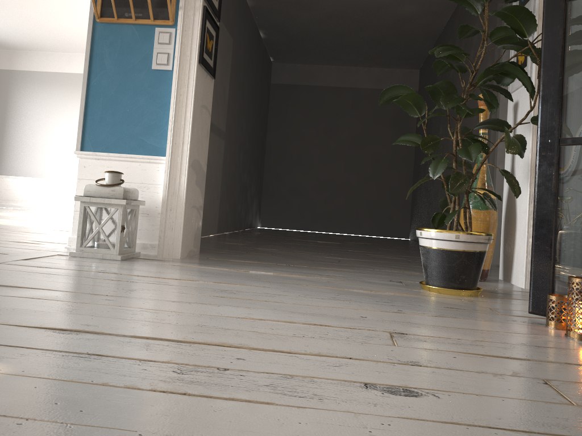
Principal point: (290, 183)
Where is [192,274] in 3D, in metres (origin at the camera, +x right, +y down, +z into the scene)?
(-0.46, 0.42, 2.34)

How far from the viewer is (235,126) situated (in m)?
6.35

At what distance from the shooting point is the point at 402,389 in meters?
0.97

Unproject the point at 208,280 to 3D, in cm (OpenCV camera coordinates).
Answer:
(-36, 42, 220)

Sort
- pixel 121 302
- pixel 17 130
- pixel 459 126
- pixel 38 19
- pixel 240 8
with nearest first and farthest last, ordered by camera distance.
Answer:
pixel 121 302 < pixel 459 126 < pixel 240 8 < pixel 38 19 < pixel 17 130

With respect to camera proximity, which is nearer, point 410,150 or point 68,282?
point 68,282

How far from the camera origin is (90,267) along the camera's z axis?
2.31 m

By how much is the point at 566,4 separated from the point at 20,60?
10014 millimetres

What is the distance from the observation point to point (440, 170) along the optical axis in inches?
91.7

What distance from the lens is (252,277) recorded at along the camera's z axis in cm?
238

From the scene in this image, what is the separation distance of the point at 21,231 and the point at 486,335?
3810 millimetres

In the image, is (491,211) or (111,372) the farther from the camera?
(491,211)

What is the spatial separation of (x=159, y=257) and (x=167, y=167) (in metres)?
0.53

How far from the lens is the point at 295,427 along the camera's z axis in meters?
0.76

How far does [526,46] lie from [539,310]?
4.26ft

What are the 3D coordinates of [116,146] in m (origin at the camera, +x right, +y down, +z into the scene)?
(-1.06, -0.23, 3.05)

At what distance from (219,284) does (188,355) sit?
1019mm

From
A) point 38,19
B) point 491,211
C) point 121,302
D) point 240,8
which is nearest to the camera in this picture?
point 121,302

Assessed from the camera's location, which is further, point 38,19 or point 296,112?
point 296,112

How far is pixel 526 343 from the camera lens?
145 cm

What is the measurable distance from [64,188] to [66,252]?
7192mm

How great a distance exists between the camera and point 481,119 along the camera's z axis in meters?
3.04

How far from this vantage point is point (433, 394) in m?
0.96
